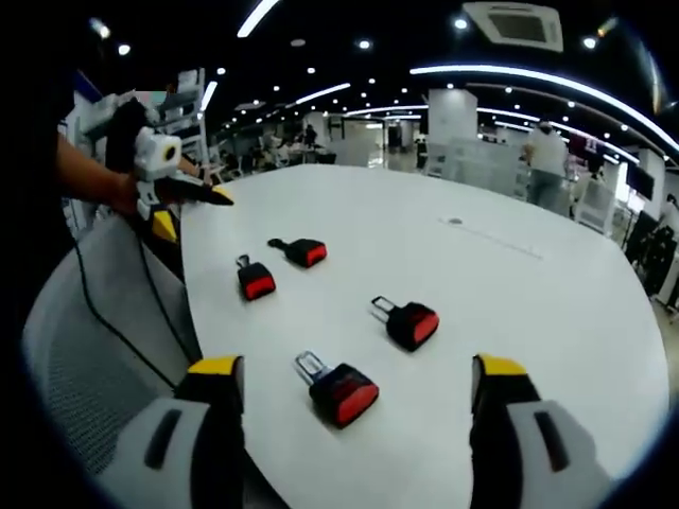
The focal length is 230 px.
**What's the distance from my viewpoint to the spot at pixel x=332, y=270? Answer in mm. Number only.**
369

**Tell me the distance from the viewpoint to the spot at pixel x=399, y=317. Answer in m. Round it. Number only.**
0.24

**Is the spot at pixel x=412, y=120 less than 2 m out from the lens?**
No

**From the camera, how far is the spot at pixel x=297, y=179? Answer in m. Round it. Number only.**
1.18

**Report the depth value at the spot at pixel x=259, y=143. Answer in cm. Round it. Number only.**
527

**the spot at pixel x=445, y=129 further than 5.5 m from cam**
No

